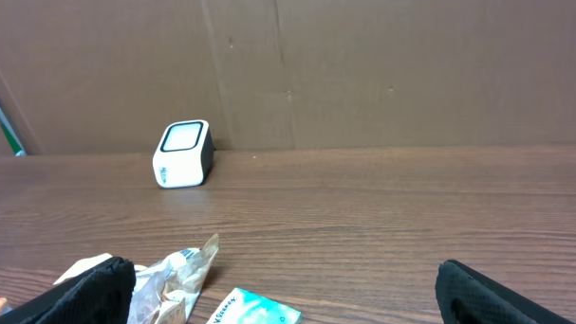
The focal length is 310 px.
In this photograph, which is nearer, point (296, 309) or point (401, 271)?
point (296, 309)

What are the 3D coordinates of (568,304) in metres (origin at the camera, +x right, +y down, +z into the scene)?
(0.245, 0.125, 0.265)

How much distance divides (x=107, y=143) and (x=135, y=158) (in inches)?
5.43

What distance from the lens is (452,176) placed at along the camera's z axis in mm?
476

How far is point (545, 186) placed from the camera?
0.422 meters

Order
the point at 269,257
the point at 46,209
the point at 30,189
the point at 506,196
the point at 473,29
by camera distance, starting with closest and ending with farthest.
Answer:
the point at 269,257 → the point at 506,196 → the point at 473,29 → the point at 46,209 → the point at 30,189

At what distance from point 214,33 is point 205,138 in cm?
20.6

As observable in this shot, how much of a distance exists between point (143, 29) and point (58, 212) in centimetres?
38.7

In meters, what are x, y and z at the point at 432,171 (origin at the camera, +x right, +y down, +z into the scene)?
(0.236, 0.015, 0.499)

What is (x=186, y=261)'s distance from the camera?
1.058ft

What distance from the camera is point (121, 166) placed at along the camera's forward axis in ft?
2.278

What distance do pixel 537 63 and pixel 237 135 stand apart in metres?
0.555

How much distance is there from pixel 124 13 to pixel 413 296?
0.707 meters

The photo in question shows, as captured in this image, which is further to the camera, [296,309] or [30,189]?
[30,189]

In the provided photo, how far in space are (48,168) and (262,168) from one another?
560 millimetres

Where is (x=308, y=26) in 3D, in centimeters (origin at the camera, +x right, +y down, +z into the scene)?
(3.7, -24.1, 54.3)

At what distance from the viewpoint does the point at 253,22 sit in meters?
0.564

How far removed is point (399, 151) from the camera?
58.1 cm

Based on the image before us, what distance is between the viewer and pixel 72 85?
0.747 metres

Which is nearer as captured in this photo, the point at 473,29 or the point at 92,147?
the point at 473,29

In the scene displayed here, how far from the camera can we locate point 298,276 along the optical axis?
33.5cm

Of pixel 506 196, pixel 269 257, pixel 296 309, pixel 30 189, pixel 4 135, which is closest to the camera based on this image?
pixel 296 309

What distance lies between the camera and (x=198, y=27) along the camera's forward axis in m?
0.594
